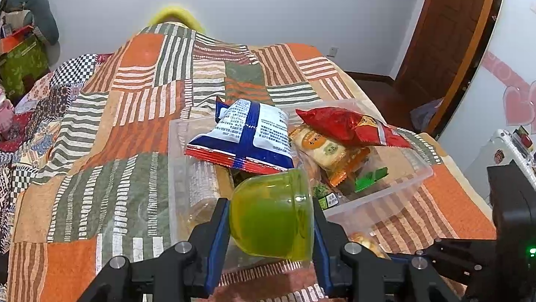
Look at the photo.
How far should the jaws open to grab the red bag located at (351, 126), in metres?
0.037 m

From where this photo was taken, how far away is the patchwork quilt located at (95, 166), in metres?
0.265 m

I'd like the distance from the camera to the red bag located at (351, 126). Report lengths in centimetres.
21.1 cm

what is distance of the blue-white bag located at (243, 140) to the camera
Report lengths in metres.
0.184 m

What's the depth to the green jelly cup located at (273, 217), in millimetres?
98 mm

